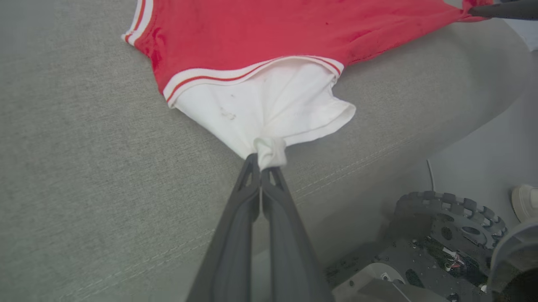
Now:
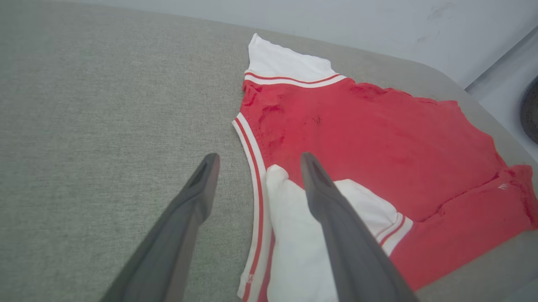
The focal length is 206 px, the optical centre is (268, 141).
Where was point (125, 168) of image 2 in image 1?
[59, 77]
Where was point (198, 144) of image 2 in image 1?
[123, 43]
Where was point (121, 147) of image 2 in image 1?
[51, 62]
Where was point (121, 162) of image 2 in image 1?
[54, 74]
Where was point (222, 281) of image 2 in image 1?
[172, 143]
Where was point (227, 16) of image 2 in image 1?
out of view
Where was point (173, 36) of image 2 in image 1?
out of view
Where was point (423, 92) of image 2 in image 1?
out of view
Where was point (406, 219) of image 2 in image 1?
[338, 64]
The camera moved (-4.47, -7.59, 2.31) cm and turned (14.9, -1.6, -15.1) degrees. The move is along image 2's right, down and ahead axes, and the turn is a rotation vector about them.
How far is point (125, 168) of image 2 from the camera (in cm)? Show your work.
Match in image 1: (59, 77)
Lens distortion: too large to triangulate
Depth ≈ 16.4 cm
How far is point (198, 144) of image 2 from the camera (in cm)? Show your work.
Match in image 1: (123, 43)
Lens distortion: small
Corrected for the turn = (123, 43) rotated by (-14.9, 1.6, 15.1) degrees = (165, 74)
Parallax in y = 74 - 144 = -70 px
Pixels from centre = 74 - 141 = -67 px
Depth = (focal length · move down - pixels from centre · move ahead) / parallax = (206 · (-7.59) - (-67) · 2.31) / (-70) = (-1563.54 - (-154.77)) / (-70) = -1408.77 / (-70) = 20.1 cm
